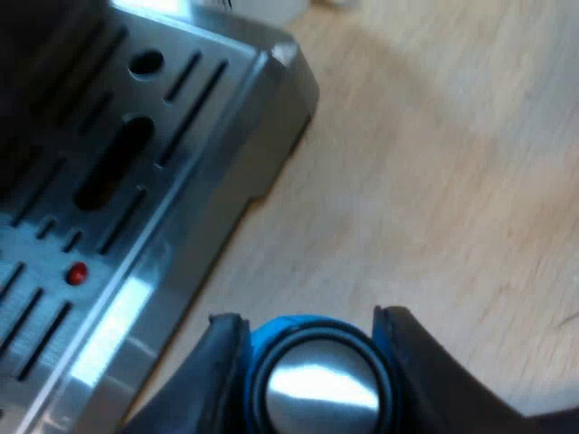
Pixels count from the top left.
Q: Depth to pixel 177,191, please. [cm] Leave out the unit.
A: 25.5
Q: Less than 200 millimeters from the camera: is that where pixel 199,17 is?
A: no
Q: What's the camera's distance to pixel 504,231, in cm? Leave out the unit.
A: 28.8
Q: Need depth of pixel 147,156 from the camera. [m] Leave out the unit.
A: 0.265
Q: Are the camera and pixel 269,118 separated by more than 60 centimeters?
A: no
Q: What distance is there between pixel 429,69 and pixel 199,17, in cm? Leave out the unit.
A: 14.0
